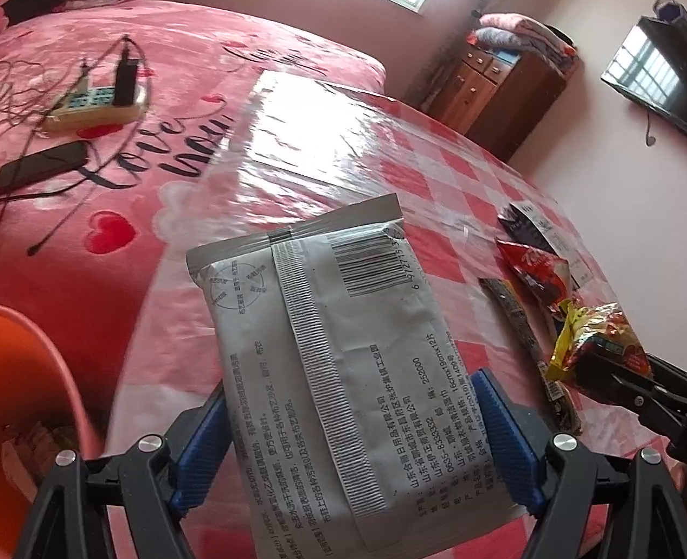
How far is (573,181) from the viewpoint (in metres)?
1.087

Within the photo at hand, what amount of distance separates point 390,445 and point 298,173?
0.731 ft

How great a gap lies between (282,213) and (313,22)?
261.7cm

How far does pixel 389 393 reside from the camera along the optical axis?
96 mm

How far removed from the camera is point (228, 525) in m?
0.094

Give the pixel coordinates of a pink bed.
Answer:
(38, 149)

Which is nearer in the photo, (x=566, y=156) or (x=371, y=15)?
(x=566, y=156)

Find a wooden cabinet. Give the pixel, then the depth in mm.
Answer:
(497, 89), 1321 mm

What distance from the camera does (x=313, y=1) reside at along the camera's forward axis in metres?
1.856

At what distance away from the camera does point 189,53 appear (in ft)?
2.021

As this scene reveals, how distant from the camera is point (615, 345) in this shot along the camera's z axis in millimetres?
125

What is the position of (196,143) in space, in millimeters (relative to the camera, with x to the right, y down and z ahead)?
(-199, -183, 391)

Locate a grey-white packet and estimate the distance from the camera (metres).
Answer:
[332,367], 0.099 metres

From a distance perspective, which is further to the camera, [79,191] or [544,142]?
[544,142]

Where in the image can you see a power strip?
(90, 106)

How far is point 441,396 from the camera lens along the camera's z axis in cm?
9.6

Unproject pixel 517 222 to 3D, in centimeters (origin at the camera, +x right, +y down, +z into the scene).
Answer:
(20.3, -6.8, 34.8)

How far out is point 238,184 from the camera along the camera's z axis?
221mm

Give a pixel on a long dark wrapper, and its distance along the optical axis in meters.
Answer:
[520, 329], 0.226 meters

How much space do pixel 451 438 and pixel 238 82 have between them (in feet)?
2.321

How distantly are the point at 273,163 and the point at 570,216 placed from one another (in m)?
1.259

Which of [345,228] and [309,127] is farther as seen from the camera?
[309,127]
